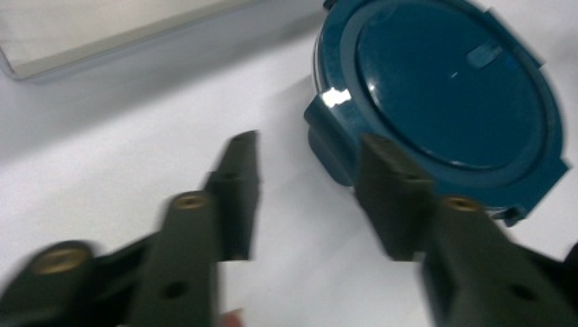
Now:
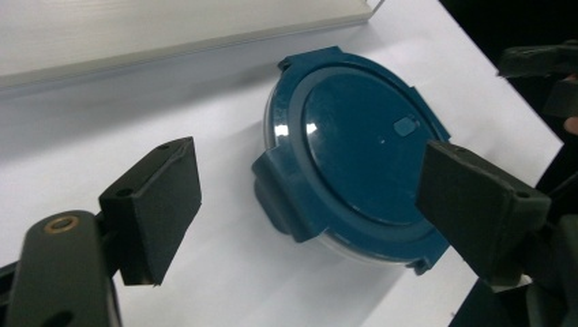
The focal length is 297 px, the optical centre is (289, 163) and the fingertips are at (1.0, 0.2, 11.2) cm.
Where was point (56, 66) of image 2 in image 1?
[105, 38]
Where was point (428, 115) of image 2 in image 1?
[509, 40]
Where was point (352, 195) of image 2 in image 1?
[422, 138]
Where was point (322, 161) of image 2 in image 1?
[384, 104]
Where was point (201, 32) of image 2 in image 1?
out of view
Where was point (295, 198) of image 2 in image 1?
[355, 144]
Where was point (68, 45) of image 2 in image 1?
[114, 16]
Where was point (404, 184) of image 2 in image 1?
[485, 121]
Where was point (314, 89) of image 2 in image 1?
[366, 25]
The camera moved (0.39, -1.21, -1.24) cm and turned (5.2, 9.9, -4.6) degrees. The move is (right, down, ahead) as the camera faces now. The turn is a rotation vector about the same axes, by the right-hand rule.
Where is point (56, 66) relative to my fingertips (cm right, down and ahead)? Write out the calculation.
Same point in image 1: (105, 38)
Lens distortion: small
With the camera's turn undone = (105, 38) rotated by (-5.2, -9.9, 4.6) degrees = (45, 37)
Parallax in y = 37 - 66 = -29 px
Pixels from centre = 37 - 163 = -126 px
Depth = (focal length * move down - pixels from centre * move ahead) / parallax = (297 * (-1.21) - (-126) * (-1.24)) / (-29) = (-359.37 - 156.24) / (-29) = -515.61 / (-29) = 17.8 cm
Right of the camera ~ -14.1 cm
Down from the camera ~ -5.9 cm
Offset = (right, down, depth) - fingertips = (-14.1, -5.9, 17.8) - (1.0, 0.2, 11.2) = (-15.1, -6.1, 6.6) cm
Would the fingertips close on that exact spot? no
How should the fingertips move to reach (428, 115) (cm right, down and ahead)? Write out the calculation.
Same point in image 1: (509, 40)
Lens distortion: small
With the camera's turn undone = (509, 40) rotated by (-5.2, -9.9, 4.6) degrees = (440, 95)
Parallax in y = 95 - 115 = -20 px
Pixels from centre = 95 - 163 = -68 px
Depth = (focal length * move down - pixels from centre * move ahead) / parallax = (297 * (-1.21) - (-68) * (-1.24)) / (-20) = (-359.37 - 84.32) / (-20) = -443.69 / (-20) = 22.2 cm
Right of the camera ~ 10.5 cm
Down from the camera ~ -3.7 cm
Offset = (right, down, depth) - fingertips = (10.5, -3.7, 22.2) - (1.0, 0.2, 11.2) = (9.5, -3.9, 11.0) cm
Would the fingertips close on that exact spot? no
